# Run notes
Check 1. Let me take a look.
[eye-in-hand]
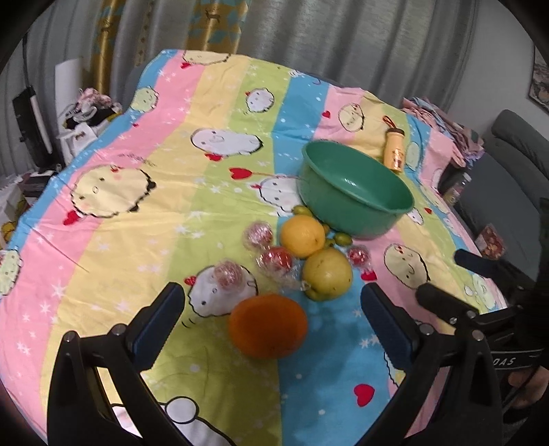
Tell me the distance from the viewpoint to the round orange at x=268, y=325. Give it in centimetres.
14.2 centimetres from the camera.

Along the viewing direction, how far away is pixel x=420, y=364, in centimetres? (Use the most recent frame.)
Depth: 4.5 centimetres.

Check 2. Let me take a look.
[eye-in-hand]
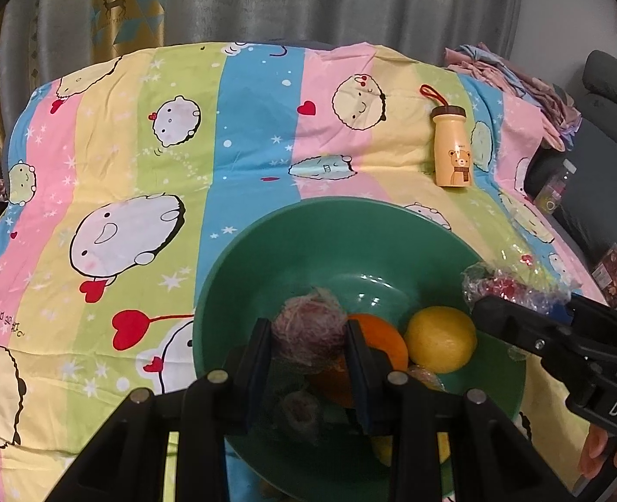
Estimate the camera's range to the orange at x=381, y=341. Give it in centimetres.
It's 15.1 centimetres away.

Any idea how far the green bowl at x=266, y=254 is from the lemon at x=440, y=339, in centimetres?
That's roughly 13.8 centimetres.

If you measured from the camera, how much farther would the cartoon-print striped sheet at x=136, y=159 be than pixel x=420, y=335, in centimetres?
About 15.5 centimetres.

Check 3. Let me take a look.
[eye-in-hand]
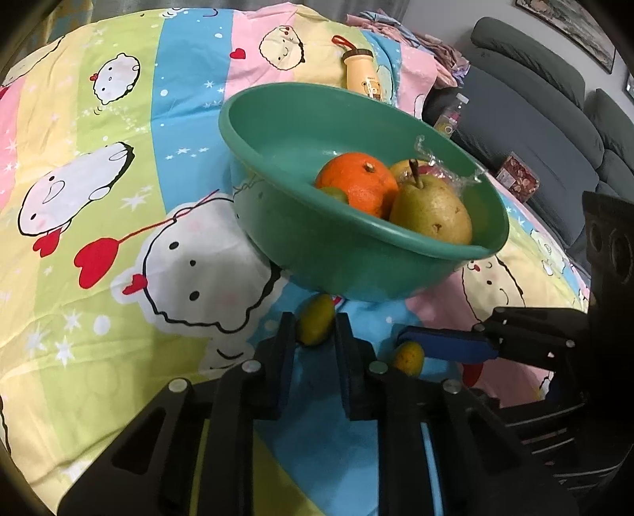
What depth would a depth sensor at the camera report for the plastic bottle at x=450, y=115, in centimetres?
That's 57.2 centimetres.

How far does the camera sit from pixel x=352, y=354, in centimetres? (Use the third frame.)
Looks like 8.7 centimetres.

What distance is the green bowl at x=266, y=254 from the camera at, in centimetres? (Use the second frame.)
The camera is 18.9 centimetres from the green bowl at x=266, y=254.

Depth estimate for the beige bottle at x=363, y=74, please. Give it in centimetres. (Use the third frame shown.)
36.1 centimetres or so.

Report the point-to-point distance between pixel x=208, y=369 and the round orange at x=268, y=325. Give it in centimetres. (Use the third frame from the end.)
Just about 7.0 centimetres.

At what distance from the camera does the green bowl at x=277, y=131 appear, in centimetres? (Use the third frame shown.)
The camera is 18.1 centimetres from the green bowl at x=277, y=131.

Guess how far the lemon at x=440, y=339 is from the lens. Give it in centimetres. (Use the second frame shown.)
The depth is 16.3 centimetres.

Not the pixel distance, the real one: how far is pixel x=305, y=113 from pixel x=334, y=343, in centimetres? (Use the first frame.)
It's about 56.7 centimetres.

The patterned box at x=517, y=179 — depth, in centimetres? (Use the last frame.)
About 48.3 centimetres from the camera.

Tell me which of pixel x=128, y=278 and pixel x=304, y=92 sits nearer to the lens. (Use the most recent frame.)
Looks like pixel x=128, y=278.

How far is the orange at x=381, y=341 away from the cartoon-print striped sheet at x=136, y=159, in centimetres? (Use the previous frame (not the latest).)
Looks like 40.5 centimetres.

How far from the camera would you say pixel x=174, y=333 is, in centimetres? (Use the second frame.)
Its depth is about 19.3 centimetres.

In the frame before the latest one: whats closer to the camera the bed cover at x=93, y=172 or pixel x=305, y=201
Pixel x=305, y=201 is in front.

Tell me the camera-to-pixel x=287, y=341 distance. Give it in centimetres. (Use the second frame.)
Somewhere near 10.4 centimetres.

